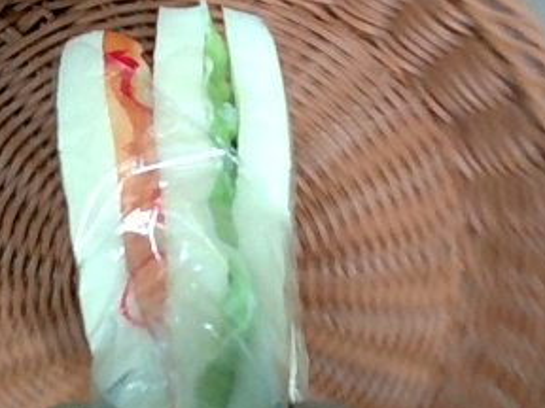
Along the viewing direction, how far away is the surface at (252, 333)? 4.9 in
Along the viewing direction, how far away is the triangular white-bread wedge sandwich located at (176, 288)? 4.9 in
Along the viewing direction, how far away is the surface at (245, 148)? 5.4 in
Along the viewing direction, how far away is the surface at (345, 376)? 11.1 in
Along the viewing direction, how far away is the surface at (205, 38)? 5.7 in
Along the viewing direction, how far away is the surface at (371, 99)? 10.1 in
